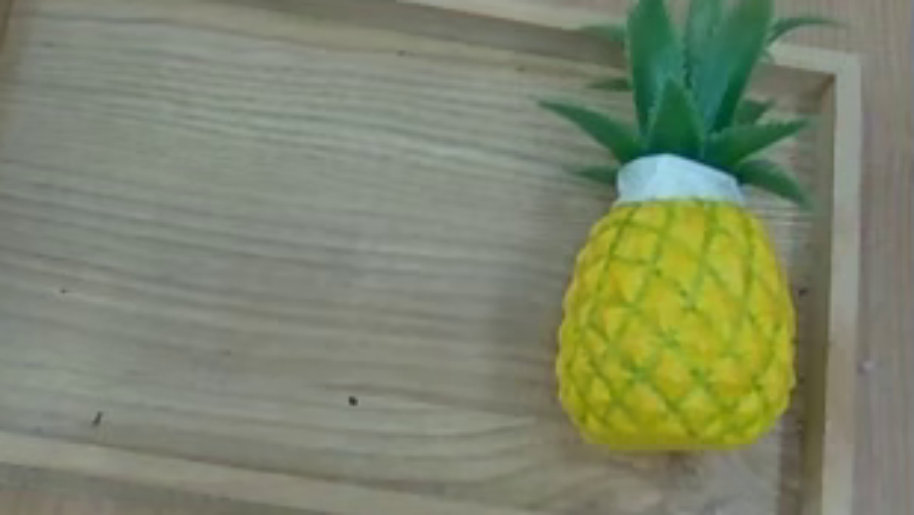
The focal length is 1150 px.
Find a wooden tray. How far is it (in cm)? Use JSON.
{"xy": [246, 217], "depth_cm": 32.6}
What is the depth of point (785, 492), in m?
0.32
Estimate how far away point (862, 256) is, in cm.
34.7
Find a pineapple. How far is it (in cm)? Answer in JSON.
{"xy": [678, 309], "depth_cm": 26.8}
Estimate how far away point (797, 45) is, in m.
0.34
